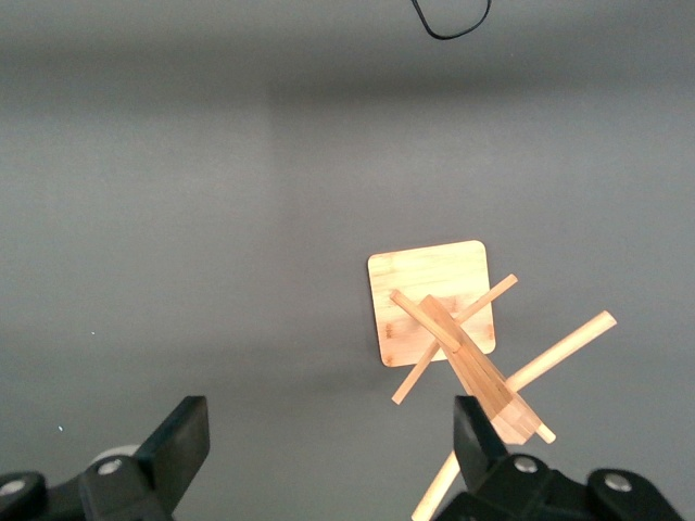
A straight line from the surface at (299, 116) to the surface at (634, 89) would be 17.7 in long.
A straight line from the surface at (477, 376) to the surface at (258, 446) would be 17.0 in long.
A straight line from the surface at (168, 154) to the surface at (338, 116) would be 9.4 in long.
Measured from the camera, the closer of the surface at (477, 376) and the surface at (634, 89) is the surface at (477, 376).
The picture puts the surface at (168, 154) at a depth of 22.7 in.
